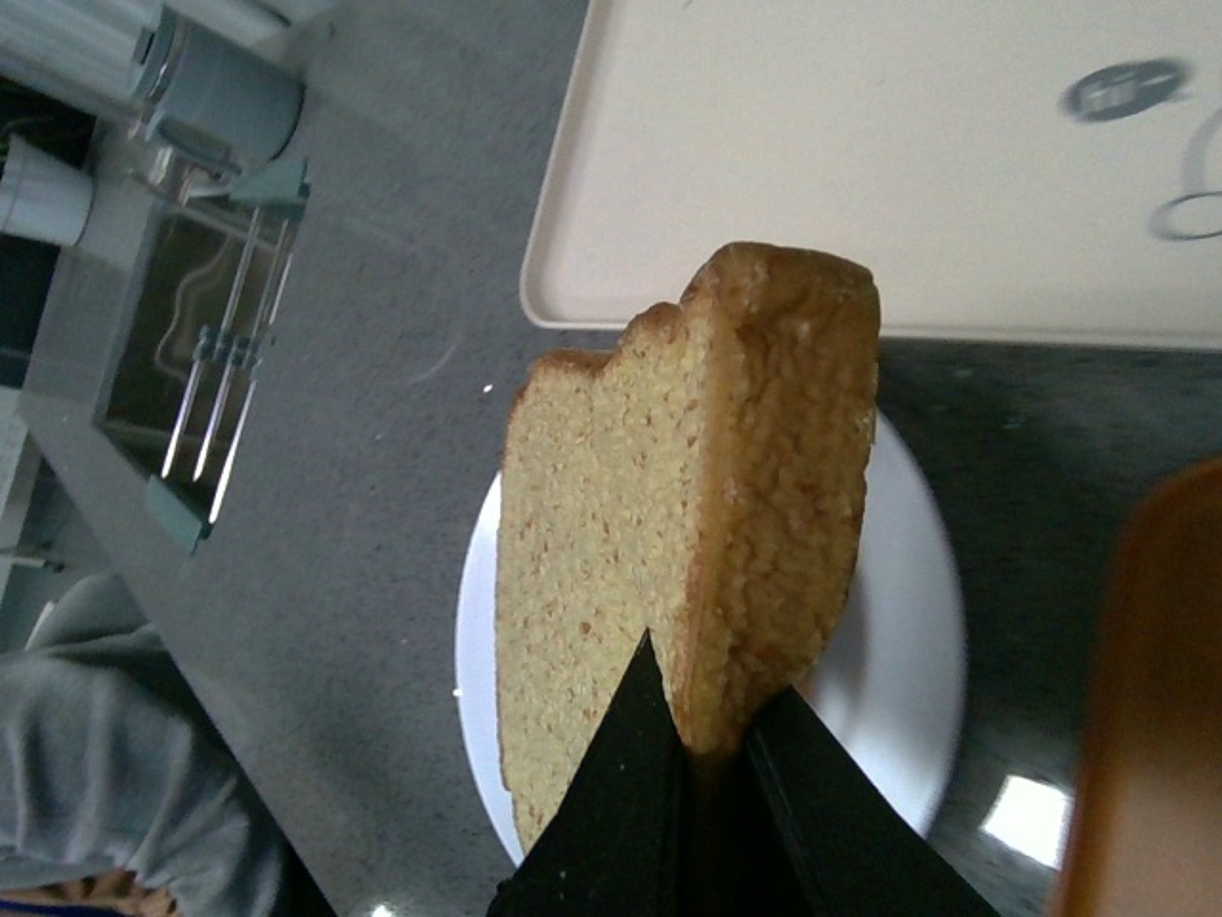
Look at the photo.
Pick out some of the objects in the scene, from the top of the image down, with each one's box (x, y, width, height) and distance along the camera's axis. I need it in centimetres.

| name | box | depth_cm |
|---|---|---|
| white tray | [521, 0, 701, 348] | 24.1 |
| white plate | [456, 416, 508, 448] | 22.2 |
| brown tray | [1054, 458, 168, 459] | 19.0 |

